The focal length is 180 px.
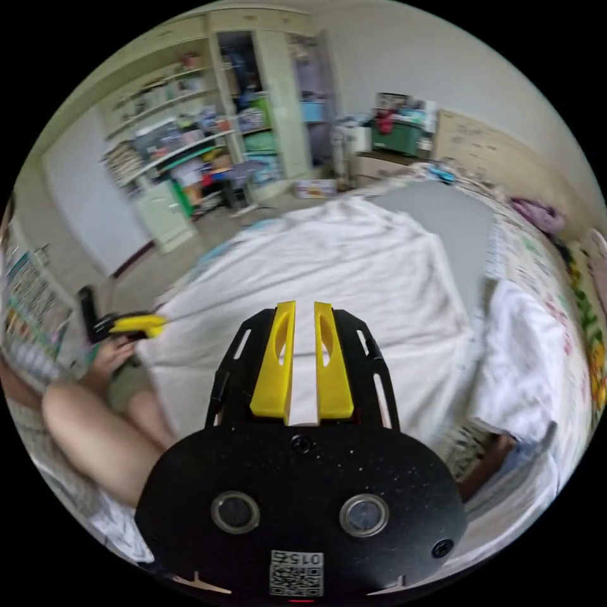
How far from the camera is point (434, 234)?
1.421 feet

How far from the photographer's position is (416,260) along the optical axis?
0.366 meters

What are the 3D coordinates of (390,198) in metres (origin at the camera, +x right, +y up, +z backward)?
(0.353, 0.436, -0.597)

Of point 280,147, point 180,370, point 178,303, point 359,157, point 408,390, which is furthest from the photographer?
point 280,147

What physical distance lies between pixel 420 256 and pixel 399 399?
1.088ft

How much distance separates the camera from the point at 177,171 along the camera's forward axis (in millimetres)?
1345

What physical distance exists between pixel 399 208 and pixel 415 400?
2.048 ft

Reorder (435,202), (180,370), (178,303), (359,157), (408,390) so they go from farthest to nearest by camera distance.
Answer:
(359,157) > (435,202) > (178,303) > (180,370) > (408,390)

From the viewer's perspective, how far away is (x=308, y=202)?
174.5 centimetres

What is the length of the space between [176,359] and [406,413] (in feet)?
1.365

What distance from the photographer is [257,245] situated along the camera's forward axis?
48.5 centimetres

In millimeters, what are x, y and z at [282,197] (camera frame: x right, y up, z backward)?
(-241, 1307, -1909)

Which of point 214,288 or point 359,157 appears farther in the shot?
point 359,157

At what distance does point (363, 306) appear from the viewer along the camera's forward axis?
0.321 m

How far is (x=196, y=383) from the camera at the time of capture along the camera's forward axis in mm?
269

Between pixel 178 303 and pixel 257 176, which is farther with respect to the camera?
pixel 257 176

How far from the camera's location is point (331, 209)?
52.4 centimetres

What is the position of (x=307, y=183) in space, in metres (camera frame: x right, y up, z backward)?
(0.050, 1.346, -1.693)

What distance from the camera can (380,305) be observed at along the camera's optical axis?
12.40 inches

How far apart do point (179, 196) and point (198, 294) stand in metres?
1.914

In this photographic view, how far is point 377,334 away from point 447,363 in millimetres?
132

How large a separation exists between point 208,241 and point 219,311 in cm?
160.6
